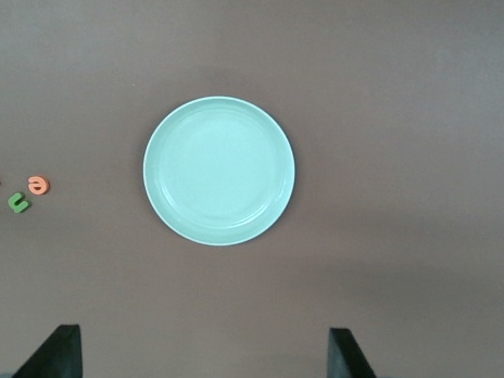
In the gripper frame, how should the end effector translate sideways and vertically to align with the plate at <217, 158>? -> 1.0 centimeters left, 4.8 centimeters up
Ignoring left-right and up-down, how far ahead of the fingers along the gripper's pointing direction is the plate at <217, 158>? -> 41.2 centimeters
